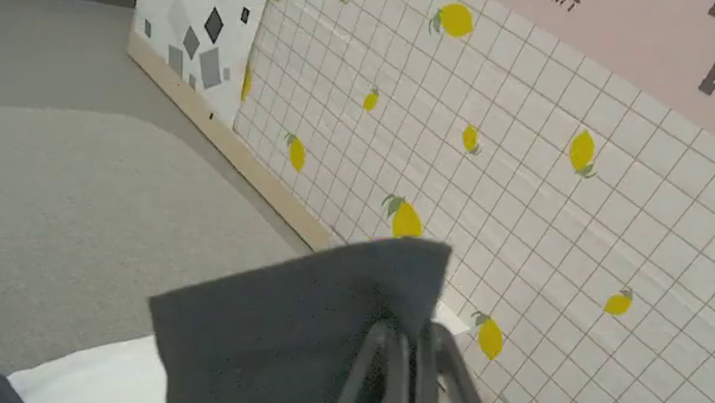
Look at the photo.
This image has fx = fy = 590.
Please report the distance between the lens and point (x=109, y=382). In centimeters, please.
35.3 centimeters
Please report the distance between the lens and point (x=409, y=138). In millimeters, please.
1095 millimeters
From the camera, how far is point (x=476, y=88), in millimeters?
994 millimeters
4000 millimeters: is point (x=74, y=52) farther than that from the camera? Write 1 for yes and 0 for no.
0
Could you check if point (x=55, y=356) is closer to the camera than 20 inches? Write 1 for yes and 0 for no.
1
